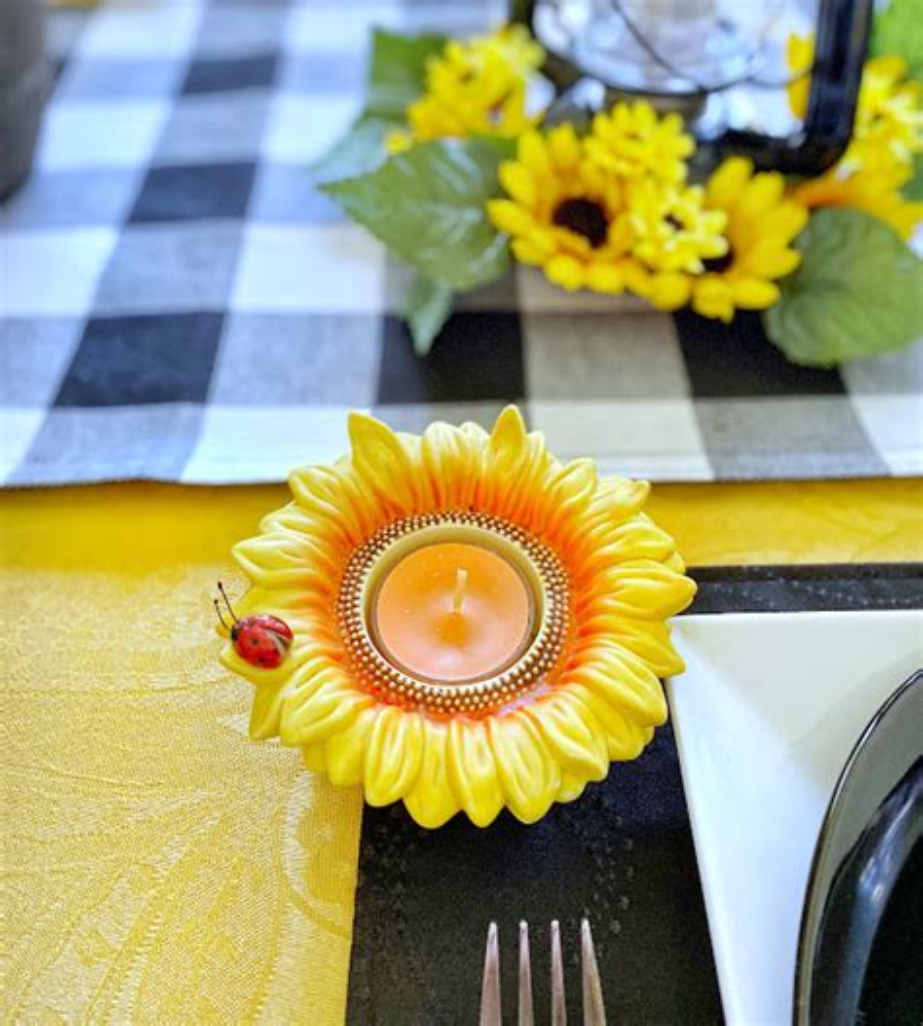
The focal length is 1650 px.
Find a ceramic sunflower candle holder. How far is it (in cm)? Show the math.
Position in the image: (460, 622)
Edge pixels: (242, 606), (666, 637)
Apparent span = sqrt((666 - 242)^2 + (637 - 606)^2) = 425 px
Actual span ≈ 10.2 cm
Distance from the camera = focal length * actual span / apparent span = 1650 * 10.2 / 425 = 39.6 cm
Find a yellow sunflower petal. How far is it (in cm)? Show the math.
Position in the image: (511, 466)
Edge pixels: (501, 514), (520, 413)
Apparent span = sqrt((520 - 501)^2 + (514 - 413)^2) = 103 px
Actual span ≈ 2.6 cm
Distance from the camera = focal length * actual span / apparent span = 1650 * 2.6 / 103 = 41.7 cm
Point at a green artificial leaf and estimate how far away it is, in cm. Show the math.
Position in the image: (433, 209)
Edge pixels: (332, 182), (507, 248)
Apparent span = sqrt((507 - 332)^2 + (248 - 182)^2) = 187 px
Actual span ≈ 5.9 cm
Distance from the camera = focal length * actual span / apparent span = 1650 * 5.9 / 187 = 52.1 cm
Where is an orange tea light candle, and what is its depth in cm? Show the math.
Position in the image: (452, 612)
Edge pixels: (374, 614), (534, 610)
Apparent span = sqrt((534 - 374)^2 + (614 - 610)^2) = 160 px
Actual span ≈ 3.9 cm
Distance from the camera = focal length * actual span / apparent span = 1650 * 3.9 / 160 = 40.2 cm
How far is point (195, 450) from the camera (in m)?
0.499
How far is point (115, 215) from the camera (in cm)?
59.5
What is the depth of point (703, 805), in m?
0.379
